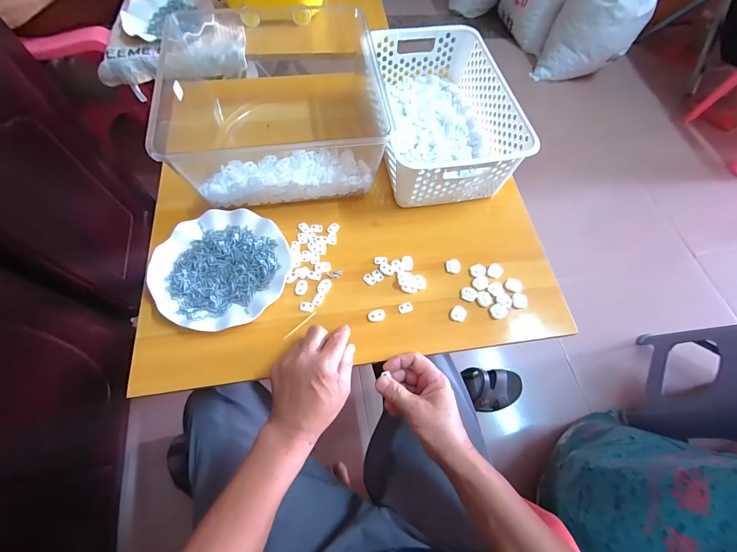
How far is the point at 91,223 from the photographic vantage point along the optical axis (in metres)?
0.725

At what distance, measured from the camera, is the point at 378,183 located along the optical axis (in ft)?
1.838

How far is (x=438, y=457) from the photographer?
364 mm

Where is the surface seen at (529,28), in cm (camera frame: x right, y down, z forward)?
(72.0, -110.8, 146.9)

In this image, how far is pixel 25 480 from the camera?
0.530 meters

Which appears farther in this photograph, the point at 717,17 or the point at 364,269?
the point at 717,17

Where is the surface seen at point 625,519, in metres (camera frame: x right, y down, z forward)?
(0.357, 0.339, 0.455)

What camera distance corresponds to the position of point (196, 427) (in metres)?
0.486

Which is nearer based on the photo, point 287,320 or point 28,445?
point 287,320

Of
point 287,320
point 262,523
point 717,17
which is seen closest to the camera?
point 262,523

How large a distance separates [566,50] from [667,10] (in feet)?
2.150

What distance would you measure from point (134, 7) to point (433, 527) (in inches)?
43.53

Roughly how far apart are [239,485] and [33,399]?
19.89 inches

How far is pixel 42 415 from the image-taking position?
1.882 ft

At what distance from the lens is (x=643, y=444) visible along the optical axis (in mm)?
600

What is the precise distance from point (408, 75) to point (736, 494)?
73.1 cm

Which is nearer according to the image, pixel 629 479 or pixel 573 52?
pixel 629 479

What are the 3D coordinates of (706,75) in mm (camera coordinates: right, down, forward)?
(1394, -829, 1353)

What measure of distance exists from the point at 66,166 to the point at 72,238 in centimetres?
14.6

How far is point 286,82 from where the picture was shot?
0.626 meters

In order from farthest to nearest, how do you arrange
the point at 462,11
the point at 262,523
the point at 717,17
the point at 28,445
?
the point at 462,11 > the point at 717,17 > the point at 28,445 > the point at 262,523

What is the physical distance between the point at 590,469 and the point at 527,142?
557 mm

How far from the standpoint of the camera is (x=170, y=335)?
433 millimetres
